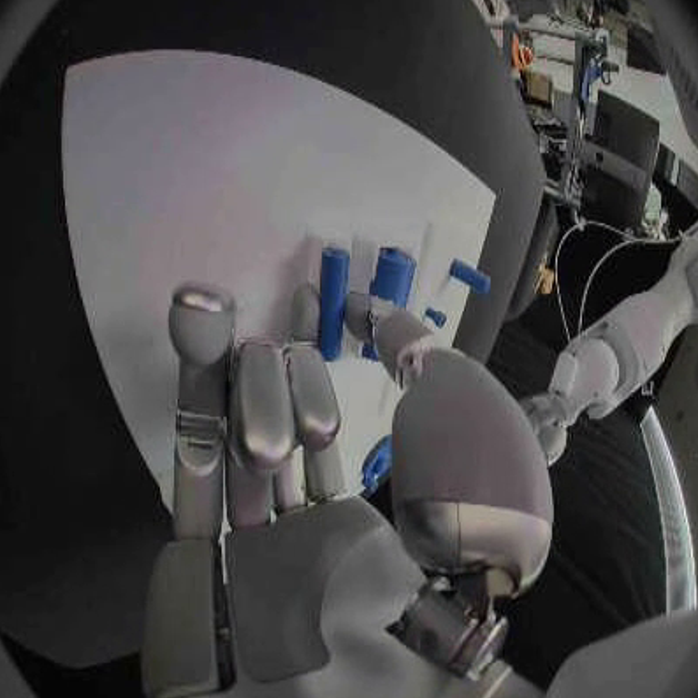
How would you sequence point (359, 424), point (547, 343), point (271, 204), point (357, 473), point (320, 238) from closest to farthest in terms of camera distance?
point (271, 204)
point (320, 238)
point (359, 424)
point (357, 473)
point (547, 343)

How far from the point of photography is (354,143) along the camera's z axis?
0.112 meters

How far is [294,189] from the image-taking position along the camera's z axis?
10.3cm

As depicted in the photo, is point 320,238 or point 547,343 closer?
point 320,238

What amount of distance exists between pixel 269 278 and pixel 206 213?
41 mm

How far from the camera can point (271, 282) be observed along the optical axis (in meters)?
0.116

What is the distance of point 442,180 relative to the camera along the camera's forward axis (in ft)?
0.557

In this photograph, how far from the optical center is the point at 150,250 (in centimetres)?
7.2

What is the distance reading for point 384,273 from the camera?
13.4 centimetres

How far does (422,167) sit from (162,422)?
0.699 feet

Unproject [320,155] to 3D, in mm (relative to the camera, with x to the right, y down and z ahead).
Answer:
(-14, -78, 104)

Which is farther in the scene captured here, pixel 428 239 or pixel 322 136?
pixel 428 239

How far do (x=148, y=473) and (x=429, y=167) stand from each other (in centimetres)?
25.5

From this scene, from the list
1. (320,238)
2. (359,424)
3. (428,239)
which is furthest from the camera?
(359,424)

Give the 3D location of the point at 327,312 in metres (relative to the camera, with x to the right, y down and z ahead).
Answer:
(-0.011, -0.016, 0.126)

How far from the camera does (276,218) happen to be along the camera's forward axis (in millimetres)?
104

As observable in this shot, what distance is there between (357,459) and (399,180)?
24.9 cm

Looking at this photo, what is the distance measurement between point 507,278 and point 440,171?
0.426 m

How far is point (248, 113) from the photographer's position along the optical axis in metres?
0.075

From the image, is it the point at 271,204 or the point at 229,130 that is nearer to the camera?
the point at 229,130

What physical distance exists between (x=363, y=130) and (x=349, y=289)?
78 mm

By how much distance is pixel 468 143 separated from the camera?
0.587 feet

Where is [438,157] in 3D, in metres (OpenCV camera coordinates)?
(0.070, -0.121, 0.157)
